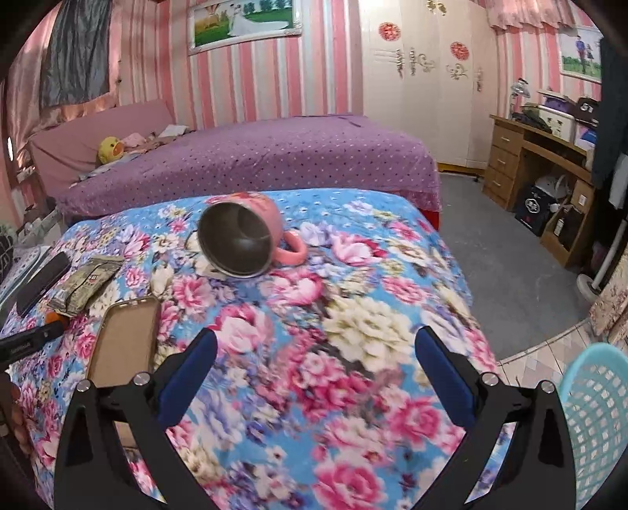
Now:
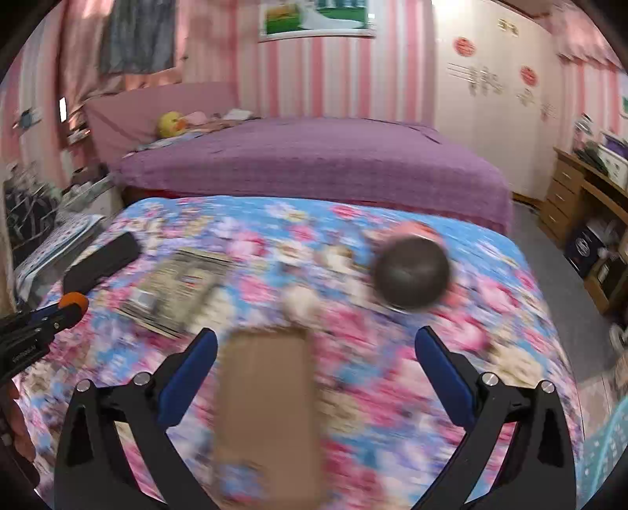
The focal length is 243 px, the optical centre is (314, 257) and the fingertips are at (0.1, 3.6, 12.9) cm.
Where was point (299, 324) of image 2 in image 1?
[154, 296]
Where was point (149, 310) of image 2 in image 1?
[63, 302]
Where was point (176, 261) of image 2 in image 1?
[88, 265]
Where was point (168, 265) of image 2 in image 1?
[82, 269]
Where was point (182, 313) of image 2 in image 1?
[81, 300]
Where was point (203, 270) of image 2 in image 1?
[103, 269]
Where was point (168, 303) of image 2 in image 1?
[74, 295]
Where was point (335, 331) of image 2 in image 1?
[178, 298]
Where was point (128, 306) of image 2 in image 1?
[53, 302]
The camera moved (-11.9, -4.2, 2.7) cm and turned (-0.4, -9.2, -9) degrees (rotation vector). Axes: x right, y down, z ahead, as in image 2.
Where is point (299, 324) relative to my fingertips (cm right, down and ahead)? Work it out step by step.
Match in image 1: (154, 296)
Lens distortion: too large to triangulate
Depth by eye ~ 20.4 cm
Right of the camera ~ -1.3 cm
Down from the camera ~ 5.8 cm
From the fingertips = (right, down, depth) - fingertips = (-1.3, 5.8, 20.4) - (0.1, 3.6, 12.9) = (-1.4, 2.2, 7.5) cm
Between the fingers? no
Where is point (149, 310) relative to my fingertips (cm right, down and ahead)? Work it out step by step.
Match in image 1: (63, 302)
Lens distortion: too large to triangulate
Depth by eye ~ 19.1 cm
Right of the camera ~ -16.0 cm
Down from the camera ~ 5.1 cm
From the fingertips = (right, down, depth) - fingertips = (-16.0, 5.1, 19.1) - (0.1, 3.6, 12.9) = (-16.1, 1.5, 6.2) cm
Between the fingers? no
